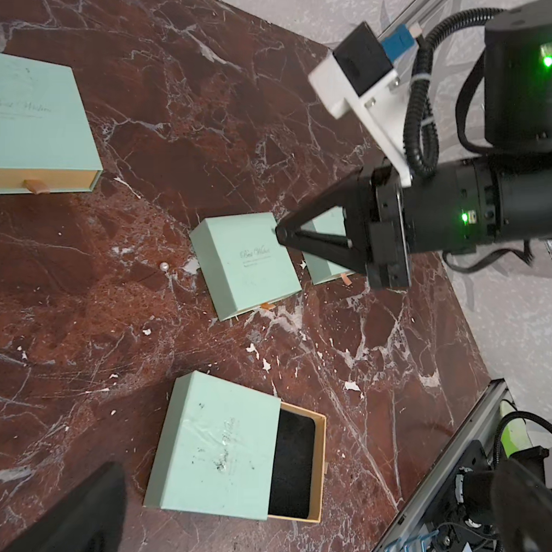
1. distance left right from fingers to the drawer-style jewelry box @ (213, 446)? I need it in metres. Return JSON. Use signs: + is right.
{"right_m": -0.07}
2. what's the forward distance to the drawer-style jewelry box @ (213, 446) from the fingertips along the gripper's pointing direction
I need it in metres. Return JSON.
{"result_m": 0.14}
